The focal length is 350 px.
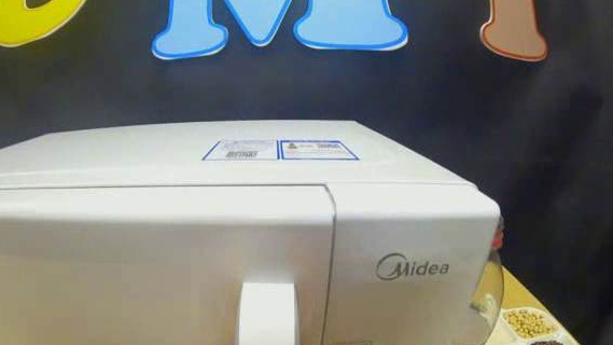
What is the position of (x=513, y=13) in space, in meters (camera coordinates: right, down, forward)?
(0.325, -0.295, 0.424)

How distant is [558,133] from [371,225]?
0.538 meters

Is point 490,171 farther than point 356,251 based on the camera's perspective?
Yes

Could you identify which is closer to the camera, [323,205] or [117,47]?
[323,205]

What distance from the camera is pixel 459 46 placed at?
1.456 ft

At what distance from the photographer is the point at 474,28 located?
43.5 cm

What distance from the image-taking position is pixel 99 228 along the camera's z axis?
10.9cm

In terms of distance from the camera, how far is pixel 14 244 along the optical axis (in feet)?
0.353

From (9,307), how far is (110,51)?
47.6 cm

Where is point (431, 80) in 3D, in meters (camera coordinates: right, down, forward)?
(0.175, -0.151, 0.459)

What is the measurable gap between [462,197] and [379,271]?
46mm

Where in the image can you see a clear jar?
(470, 334)

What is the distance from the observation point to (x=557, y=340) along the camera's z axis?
283 mm

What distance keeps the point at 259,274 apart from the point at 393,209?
0.178 ft

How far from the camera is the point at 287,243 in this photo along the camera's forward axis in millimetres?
117

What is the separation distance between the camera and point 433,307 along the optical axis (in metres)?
0.133

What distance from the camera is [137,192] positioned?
0.392 feet

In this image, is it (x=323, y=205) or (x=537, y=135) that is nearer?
(x=323, y=205)
